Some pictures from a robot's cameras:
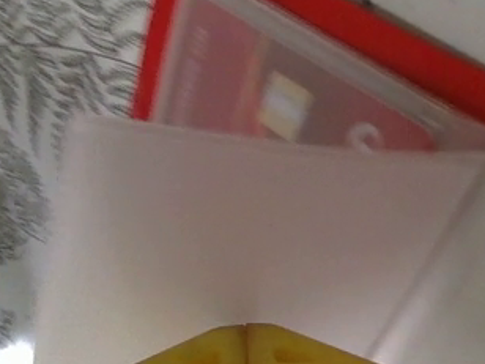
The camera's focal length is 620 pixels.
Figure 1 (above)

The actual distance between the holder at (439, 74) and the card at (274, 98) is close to 3.2 cm.
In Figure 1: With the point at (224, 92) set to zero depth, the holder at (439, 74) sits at -2.9 cm.
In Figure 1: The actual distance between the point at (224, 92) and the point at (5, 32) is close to 9.1 cm.
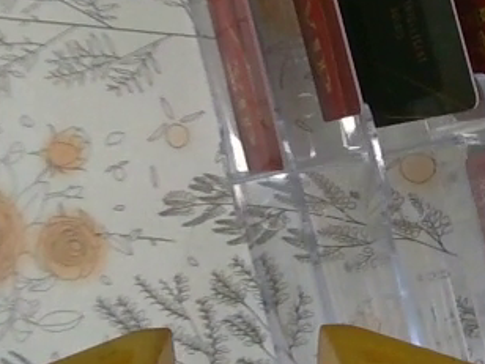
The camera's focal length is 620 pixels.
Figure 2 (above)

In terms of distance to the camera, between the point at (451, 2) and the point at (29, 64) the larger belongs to the point at (29, 64).
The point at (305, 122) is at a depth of 22.6 cm.
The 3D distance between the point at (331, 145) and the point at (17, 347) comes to 15.6 cm.
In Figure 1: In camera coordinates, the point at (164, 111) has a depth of 13.7 cm.
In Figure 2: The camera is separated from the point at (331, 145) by 22.5 cm.
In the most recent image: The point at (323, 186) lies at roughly 22.7 cm from the camera.
